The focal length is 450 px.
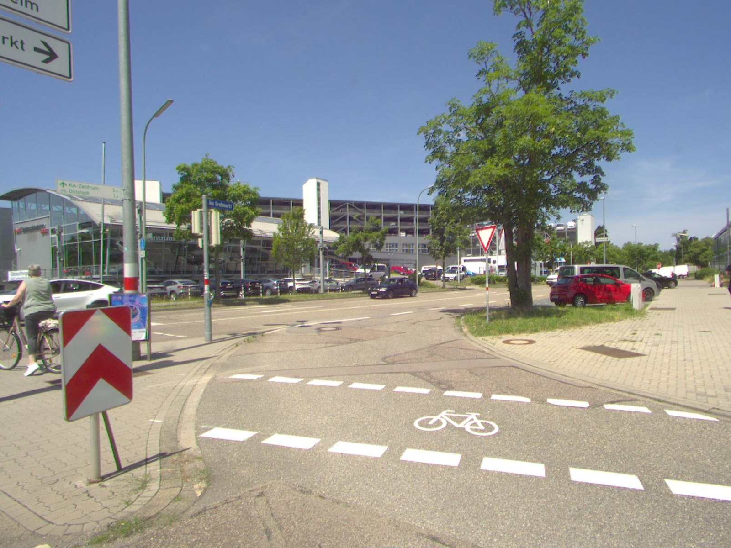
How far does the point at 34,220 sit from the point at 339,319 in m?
50.8

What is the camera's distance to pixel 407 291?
31957mm

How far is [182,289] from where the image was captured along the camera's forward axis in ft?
103

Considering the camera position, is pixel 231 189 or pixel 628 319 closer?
pixel 628 319

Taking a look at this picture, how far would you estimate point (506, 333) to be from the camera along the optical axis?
1172cm

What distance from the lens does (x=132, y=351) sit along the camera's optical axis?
3.63 metres

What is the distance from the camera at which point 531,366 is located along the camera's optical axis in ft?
26.2

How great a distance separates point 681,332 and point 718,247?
274 feet

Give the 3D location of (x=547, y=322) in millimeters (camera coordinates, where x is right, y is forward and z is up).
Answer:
(5277, 12657, -1340)

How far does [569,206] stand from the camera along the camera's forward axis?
13383 millimetres

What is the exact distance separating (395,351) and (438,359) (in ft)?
4.04

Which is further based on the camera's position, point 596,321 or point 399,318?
point 399,318

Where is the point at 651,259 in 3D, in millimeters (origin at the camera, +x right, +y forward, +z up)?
(43863, 66169, 2148)

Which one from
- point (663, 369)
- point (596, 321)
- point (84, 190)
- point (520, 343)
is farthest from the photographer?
point (596, 321)

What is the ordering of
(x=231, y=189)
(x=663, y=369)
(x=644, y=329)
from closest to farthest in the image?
1. (x=663, y=369)
2. (x=644, y=329)
3. (x=231, y=189)

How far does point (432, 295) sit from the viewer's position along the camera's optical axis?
35909 millimetres

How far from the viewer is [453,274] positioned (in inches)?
2300

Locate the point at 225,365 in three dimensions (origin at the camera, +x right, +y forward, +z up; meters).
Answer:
(-2.52, 8.28, -1.60)

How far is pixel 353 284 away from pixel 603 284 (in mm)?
30096

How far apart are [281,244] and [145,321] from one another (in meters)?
27.1

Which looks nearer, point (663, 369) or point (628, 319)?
point (663, 369)

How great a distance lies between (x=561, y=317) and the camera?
13.7m

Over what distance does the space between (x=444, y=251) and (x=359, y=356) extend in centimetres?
3566
